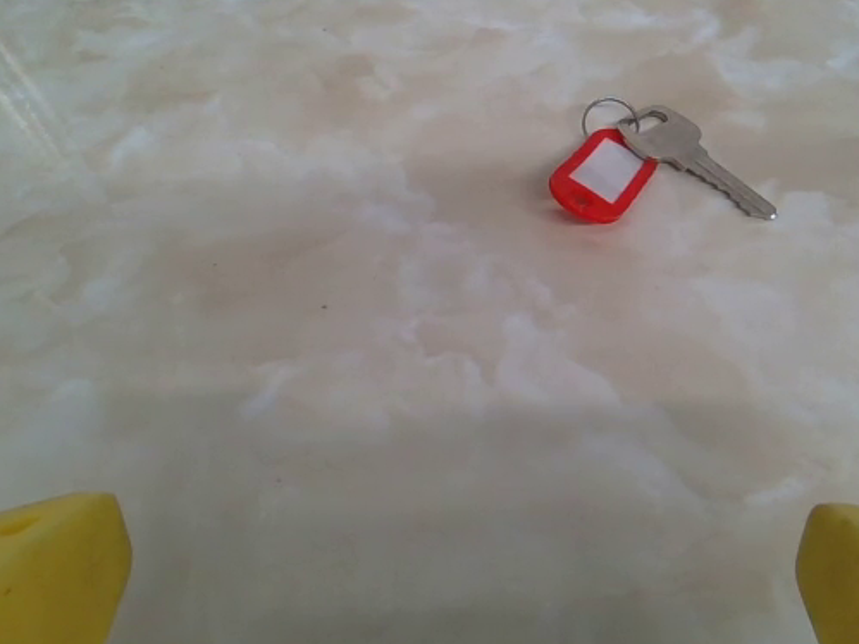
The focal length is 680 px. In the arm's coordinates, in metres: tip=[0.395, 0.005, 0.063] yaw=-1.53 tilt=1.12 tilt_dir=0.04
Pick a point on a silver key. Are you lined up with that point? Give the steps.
Silver key: at (672, 142)
Spot straight below the gripper: (461, 615)
Error right in the picture ≈ 0.064 m
Error up in the picture ≈ 0.132 m
Picture right, in the arm's axes = (cos(yaw), sin(yaw)) = (cos(-1.53), sin(-1.53)) = (0.041, -0.999)
Picture up, in the arm's axes = (-sin(yaw), cos(yaw)) = (0.999, 0.041)
Move = error right × picture right + error up × picture up = 0.064 × (0.041, -0.999) + 0.132 × (0.999, 0.041) = (0.134, -0.059) m
Target = tip + move = (0.395, 0.005) + (0.134, -0.059) = (0.529, -0.054) m
Length of the move = √(0.134² + (-0.059)²) = 0.146 m
Lined up (within 0.02 m)? 0.146 ≥ 0.02, so no
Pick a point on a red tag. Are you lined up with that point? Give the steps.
Red tag: at (596, 185)
Spot straight below the gripper: (461, 615)
Error right in the picture ≈ 0.039 m
Error up in the picture ≈ 0.111 m
Picture right, in the arm's axes = (cos(yaw), sin(yaw)) = (cos(-1.53), sin(-1.53)) = (0.041, -0.999)
Picture up, in the arm's axes = (-sin(yaw), cos(yaw)) = (0.999, 0.041)
Move = error right × picture right + error up × picture up = 0.039 × (0.041, -0.999) + 0.111 × (0.999, 0.041) = (0.112, -0.034) m
Target = tip + move = (0.395, 0.005) + (0.112, -0.034) = (0.507, -0.029) m
Length of the move = √(0.112² + (-0.034)²) = 0.117 m
Lined up (within 0.02 m)? 0.117 ≥ 0.02, so no
